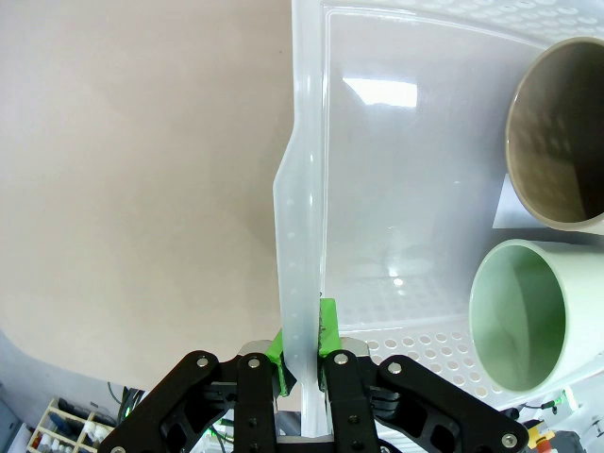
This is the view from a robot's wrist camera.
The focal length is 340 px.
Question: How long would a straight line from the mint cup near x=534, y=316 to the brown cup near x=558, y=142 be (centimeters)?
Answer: Roughly 11.2 cm

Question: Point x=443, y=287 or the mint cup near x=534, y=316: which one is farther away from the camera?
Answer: Point x=443, y=287

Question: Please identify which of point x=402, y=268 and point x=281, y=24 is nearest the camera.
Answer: Point x=281, y=24

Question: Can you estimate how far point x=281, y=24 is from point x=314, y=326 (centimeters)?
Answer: Roughly 14.6 cm

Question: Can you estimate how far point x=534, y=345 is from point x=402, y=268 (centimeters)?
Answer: Roughly 10.7 cm

